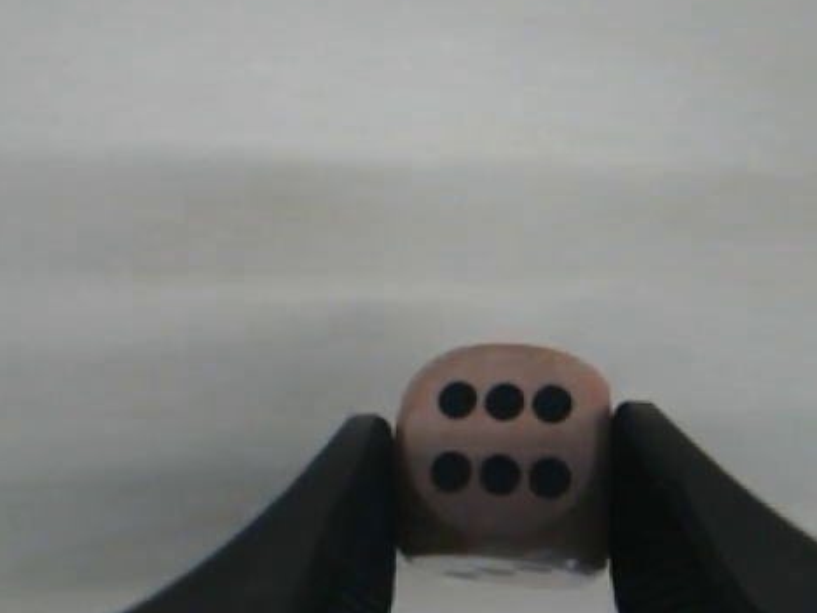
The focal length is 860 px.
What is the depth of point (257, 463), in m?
0.199
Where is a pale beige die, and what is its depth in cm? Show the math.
Position in the image: (500, 474)
Edges: (500, 557), (505, 344)
Apparent size = sqrt((505 - 500)**2 + (557 - 344)**2) = 213 px
Real size ~ 2.7 cm
Distance = focal length * real size / apparent size = 860 * 2.7 / 213 = 10.9 cm
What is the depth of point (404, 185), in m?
0.199
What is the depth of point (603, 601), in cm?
22.3
